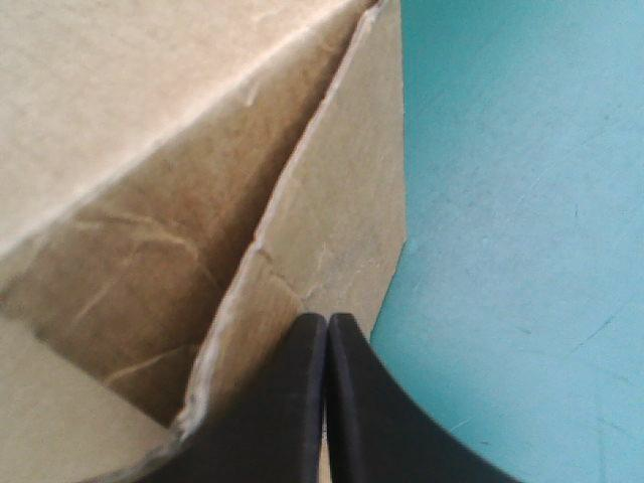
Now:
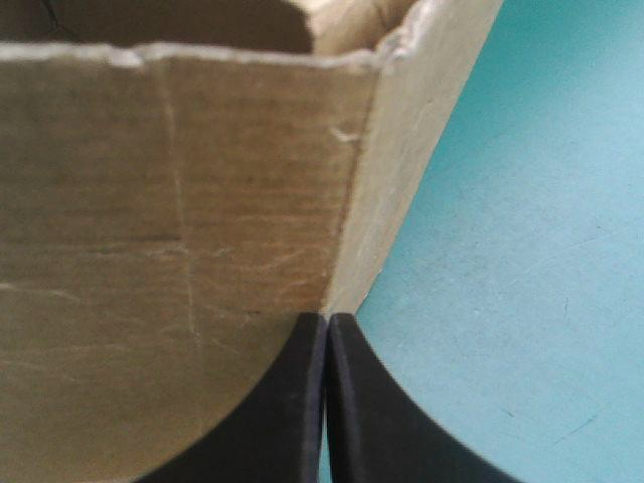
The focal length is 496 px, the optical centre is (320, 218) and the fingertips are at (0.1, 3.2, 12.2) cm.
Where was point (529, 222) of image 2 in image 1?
[531, 132]
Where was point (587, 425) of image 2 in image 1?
[604, 327]
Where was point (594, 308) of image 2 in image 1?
[606, 208]
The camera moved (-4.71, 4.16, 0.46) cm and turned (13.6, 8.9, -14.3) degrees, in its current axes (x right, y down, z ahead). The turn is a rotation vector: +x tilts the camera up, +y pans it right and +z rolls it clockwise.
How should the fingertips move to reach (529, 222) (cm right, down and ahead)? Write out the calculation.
Match in image 1: (531, 132)
Lens distortion: small
With the camera's turn undone = (531, 132) rotated by (-13.6, -8.9, 14.3) degrees = (445, 294)
Parallax in x = 445 − 529 = -84 px
Pixels from centre = 445 − 320 = 125 px
Depth = (focal length × move right − pixels from centre × move ahead) / parallax = (496 × (-4.71) − 125 × 0.46) / (-84) = (-2336.16 − 57.5) / (-84) = -2393.66 / (-84) = 28.5 cm
Right of the camera ≈ 11.9 cm
Down from the camera ≈ 0.3 cm
From the fingertips = (right, down, depth) − fingertips = (11.9, 0.3, 28.5) − (0.1, 3.2, 12.2) = (11.8, -2.9, 16.3) cm
Would the fingertips close on that exact spot? no
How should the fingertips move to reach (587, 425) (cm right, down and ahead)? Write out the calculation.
Match in image 1: (604, 327)
Lens distortion: small
With the camera's turn undone = (604, 327) rotated by (-13.6, -8.9, 14.3) degrees = (482, 508)
Parallax in x = 482 − 587 = -105 px
Pixels from centre = 482 − 320 = 162 px
Depth = (focal length × move right − pixels from centre × move ahead) / parallax = (496 × (-4.71) − 162 × 0.46) / (-105) = (-2336.16 − 74.52) / (-105) = -2410.68 / (-105) = 23.0 cm
Right of the camera ≈ 12.2 cm
Down from the camera ≈ 9.5 cm
From the fingertips = (right, down, depth) − fingertips = (12.2, 9.5, 23.0) − (0.1, 3.2, 12.2) = (12.1, 6.3, 10.8) cm
Would the fingertips close on that exact spot? no
